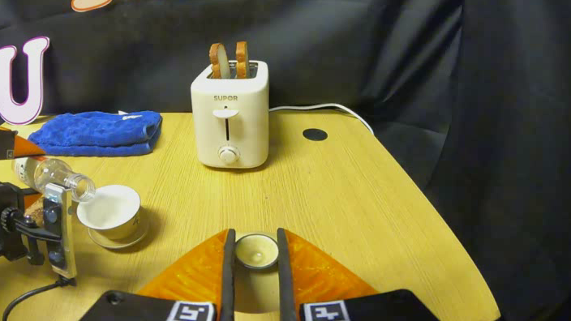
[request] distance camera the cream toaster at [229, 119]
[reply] 0.384 meters
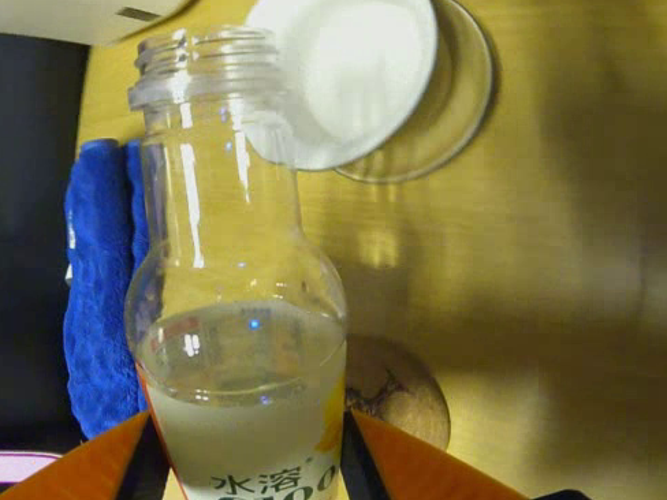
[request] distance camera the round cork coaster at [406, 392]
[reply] 0.172 meters
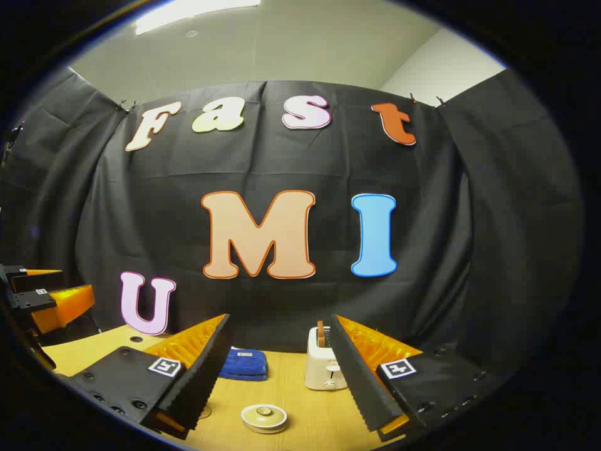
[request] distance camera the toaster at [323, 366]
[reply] 0.349 meters
